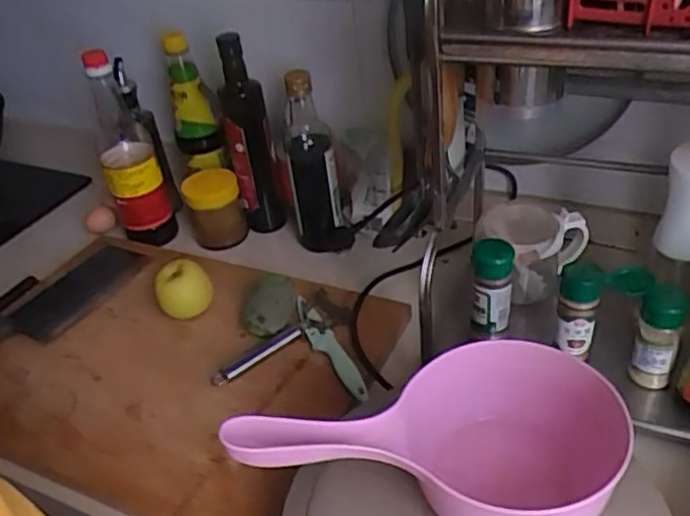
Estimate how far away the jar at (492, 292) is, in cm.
68.3
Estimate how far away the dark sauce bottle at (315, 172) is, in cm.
89.7
